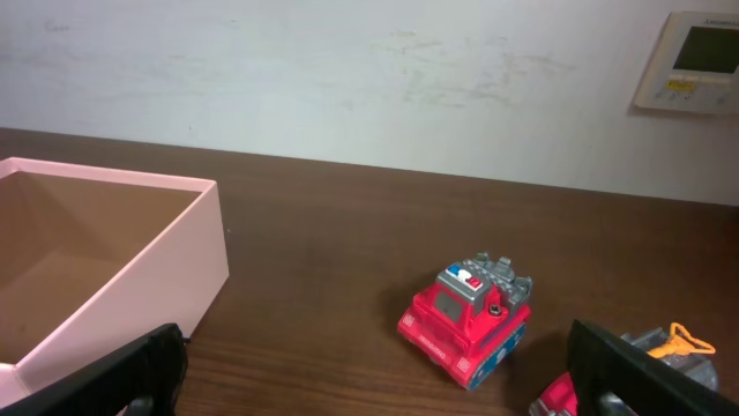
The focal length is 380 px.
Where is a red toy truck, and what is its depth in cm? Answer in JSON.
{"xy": [463, 321], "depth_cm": 25.5}
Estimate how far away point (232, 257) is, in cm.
39.1
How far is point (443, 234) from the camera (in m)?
0.46
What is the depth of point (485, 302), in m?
0.27
